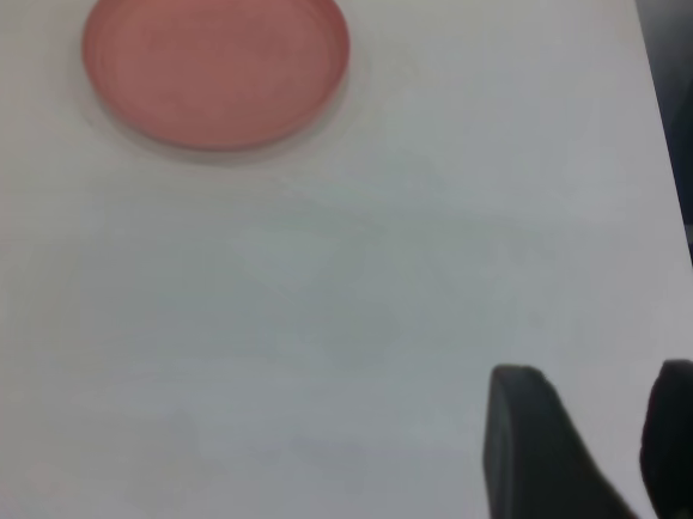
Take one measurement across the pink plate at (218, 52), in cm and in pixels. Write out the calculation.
Physical span ≈ 20.1 cm
Edges: (83, 51), (348, 51)
Span in pixels = 348 - 83 = 265 px
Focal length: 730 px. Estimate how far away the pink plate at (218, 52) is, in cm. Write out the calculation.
Distance from the camera = focal length × physical span / span in pixels = 730 × 20.1 / 265 = 55.4 cm
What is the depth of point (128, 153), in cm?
52.2
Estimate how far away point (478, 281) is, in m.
0.48
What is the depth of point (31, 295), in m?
0.46
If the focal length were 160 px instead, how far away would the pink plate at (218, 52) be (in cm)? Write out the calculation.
Distance from the camera = focal length × physical span / span in pixels = 160 × 20.1 / 265 = 12.1 cm
